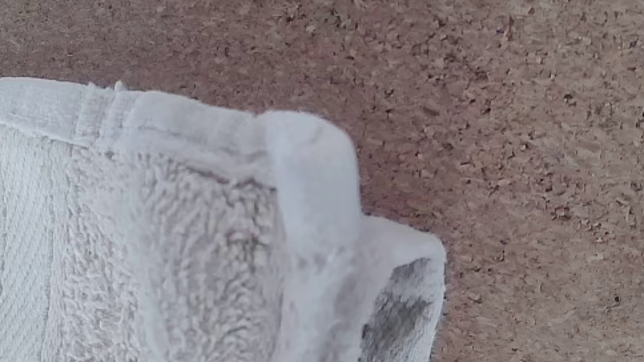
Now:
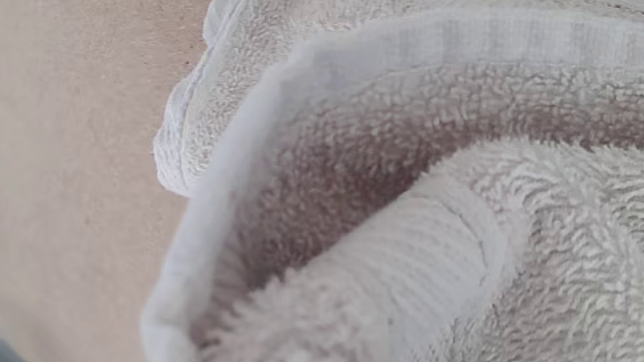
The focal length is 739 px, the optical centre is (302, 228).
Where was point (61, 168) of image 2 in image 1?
out of view
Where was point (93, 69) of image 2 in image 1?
out of view
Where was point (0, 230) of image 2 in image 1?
out of view
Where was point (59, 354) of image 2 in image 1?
out of view
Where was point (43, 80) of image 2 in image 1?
out of view
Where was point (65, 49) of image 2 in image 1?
out of view
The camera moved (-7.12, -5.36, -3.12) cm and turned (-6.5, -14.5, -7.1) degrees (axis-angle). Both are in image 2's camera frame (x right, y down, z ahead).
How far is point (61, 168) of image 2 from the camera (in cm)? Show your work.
Same point in image 1: out of view, so can't triangulate
Depth by eye ≈ 36.4 cm
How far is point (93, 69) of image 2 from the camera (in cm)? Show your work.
Same point in image 1: out of view, so can't triangulate
Depth by eye ≈ 31.4 cm
